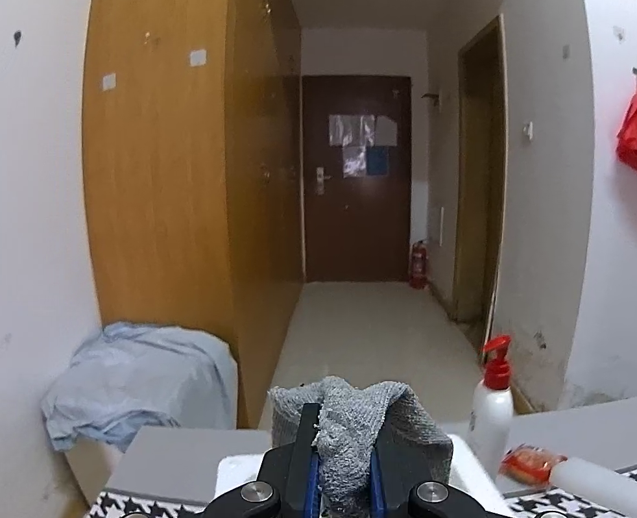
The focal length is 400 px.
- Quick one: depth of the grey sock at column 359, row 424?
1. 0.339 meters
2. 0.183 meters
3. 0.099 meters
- 3
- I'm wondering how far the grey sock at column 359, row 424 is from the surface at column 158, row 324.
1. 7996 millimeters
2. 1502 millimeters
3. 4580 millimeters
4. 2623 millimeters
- 2
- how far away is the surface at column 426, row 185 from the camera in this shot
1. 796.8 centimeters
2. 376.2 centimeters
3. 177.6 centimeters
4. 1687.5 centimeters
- 2
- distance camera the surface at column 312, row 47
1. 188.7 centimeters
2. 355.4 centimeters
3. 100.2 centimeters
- 2
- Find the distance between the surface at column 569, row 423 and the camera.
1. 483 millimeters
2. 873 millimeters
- 1
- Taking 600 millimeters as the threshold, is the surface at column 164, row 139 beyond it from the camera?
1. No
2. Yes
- 2
